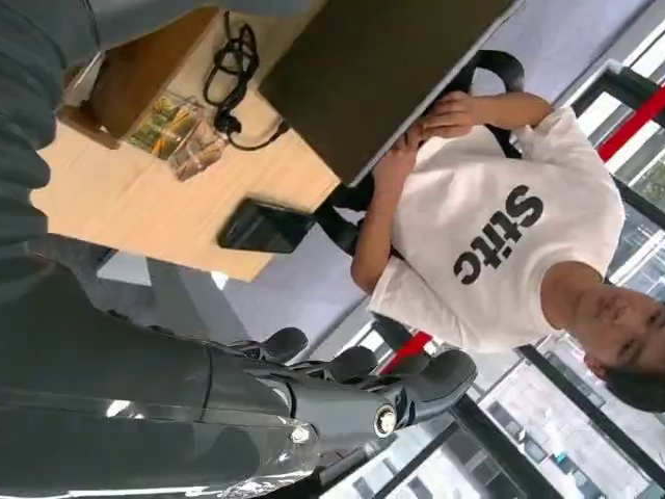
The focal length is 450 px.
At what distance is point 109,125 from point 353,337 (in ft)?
10.942

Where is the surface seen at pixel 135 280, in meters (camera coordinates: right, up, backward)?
(-0.678, -0.106, -1.578)

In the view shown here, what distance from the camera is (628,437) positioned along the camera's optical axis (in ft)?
9.351

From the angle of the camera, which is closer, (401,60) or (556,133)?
(401,60)

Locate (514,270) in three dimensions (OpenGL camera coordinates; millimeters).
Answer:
(334, -39, -809)

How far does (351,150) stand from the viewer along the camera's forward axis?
0.281 m

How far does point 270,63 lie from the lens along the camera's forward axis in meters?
0.428

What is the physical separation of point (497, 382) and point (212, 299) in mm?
2634

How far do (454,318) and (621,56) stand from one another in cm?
279.9

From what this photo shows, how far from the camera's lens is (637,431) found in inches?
111.48

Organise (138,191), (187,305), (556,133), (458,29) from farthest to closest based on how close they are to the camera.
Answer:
1. (187,305)
2. (556,133)
3. (138,191)
4. (458,29)

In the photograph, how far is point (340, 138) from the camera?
0.969ft

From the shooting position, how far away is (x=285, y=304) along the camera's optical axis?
258.0 centimetres

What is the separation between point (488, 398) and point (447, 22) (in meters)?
3.503

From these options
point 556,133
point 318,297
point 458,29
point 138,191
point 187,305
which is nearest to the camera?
point 458,29

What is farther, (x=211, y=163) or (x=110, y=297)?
(x=110, y=297)

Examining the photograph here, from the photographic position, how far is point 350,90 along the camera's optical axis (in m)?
0.316

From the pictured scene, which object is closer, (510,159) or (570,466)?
(510,159)

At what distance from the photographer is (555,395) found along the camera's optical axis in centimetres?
314.3

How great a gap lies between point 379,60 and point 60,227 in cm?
32.7

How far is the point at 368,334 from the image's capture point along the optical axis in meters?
3.652

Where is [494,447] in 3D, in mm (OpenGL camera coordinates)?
(1167, -1430, -3170)

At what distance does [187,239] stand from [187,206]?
0.055 meters
